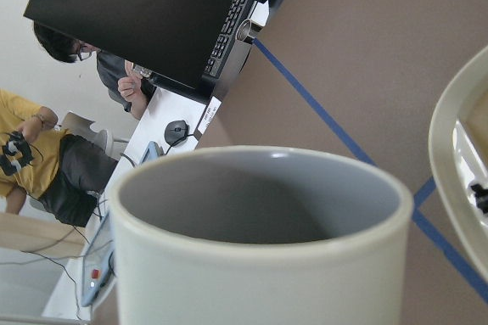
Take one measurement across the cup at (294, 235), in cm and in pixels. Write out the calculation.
Real size ≈ 7.3 cm
Edge pixels: (114, 235), (406, 235)
Size in pixels = 406 - 114 = 292 px
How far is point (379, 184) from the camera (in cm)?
11.8
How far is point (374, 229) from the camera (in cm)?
9.0
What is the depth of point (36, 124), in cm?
183.9
